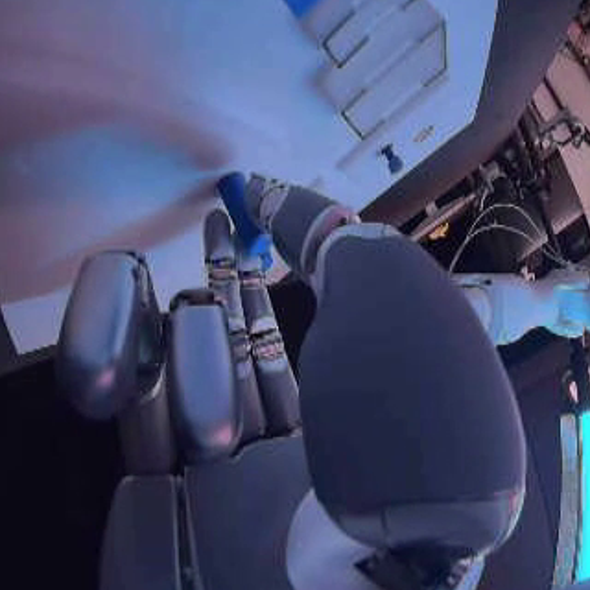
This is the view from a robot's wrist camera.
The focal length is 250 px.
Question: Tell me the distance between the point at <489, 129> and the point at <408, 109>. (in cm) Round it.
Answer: approximately 32 centimetres

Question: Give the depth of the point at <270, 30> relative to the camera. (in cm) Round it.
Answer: approximately 8 centimetres

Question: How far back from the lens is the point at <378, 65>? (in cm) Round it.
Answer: approximately 10 centimetres

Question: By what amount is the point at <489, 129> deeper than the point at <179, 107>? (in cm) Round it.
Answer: approximately 23 centimetres

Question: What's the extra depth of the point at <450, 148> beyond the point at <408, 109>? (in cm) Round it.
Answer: approximately 14 centimetres

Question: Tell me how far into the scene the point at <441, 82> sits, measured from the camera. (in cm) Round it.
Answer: approximately 15 centimetres

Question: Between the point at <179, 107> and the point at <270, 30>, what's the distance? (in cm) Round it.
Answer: approximately 4 centimetres

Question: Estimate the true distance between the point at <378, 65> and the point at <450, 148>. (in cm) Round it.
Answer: approximately 30 centimetres

